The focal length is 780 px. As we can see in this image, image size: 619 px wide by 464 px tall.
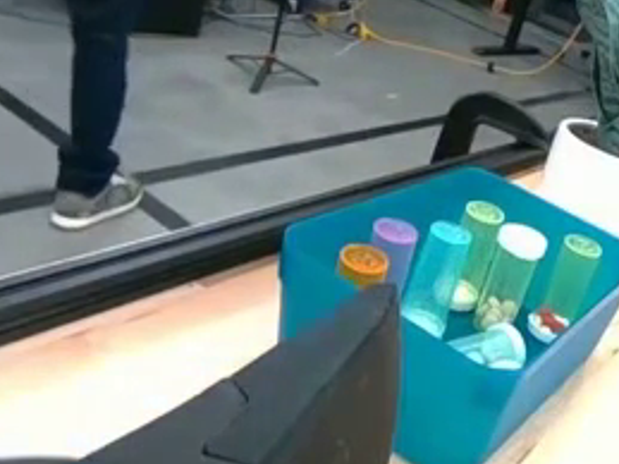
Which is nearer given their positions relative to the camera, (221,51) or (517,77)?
(221,51)

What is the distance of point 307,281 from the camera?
0.348 metres

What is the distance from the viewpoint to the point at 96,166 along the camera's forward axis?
2244 mm

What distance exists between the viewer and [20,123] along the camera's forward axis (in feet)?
9.108

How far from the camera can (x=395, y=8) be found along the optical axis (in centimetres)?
549.1

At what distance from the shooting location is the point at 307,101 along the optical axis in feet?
11.818

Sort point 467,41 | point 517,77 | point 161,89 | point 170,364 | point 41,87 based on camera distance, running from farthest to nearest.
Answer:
point 467,41 > point 517,77 > point 161,89 > point 41,87 > point 170,364

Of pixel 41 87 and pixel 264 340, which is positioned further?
pixel 41 87

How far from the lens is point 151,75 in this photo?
3.462 metres

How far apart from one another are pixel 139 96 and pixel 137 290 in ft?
9.547

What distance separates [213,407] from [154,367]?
30.2cm

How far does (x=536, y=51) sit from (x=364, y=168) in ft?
8.902

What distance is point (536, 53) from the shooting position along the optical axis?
5179 millimetres

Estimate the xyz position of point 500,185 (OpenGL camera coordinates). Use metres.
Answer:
(0.120, 0.029, -0.476)

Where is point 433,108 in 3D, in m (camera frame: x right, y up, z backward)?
(0.635, 0.631, -3.920)

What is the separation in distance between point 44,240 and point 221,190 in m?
0.625

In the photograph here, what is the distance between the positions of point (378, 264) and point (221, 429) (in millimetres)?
292

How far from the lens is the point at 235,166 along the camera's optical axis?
9.347 ft

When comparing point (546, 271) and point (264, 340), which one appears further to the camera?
point (546, 271)

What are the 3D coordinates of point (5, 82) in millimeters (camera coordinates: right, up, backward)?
(-1045, 538, -3026)

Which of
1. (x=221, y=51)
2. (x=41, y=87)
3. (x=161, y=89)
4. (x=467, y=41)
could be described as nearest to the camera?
(x=41, y=87)

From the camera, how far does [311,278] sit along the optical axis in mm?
347

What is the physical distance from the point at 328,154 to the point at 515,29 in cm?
268.0
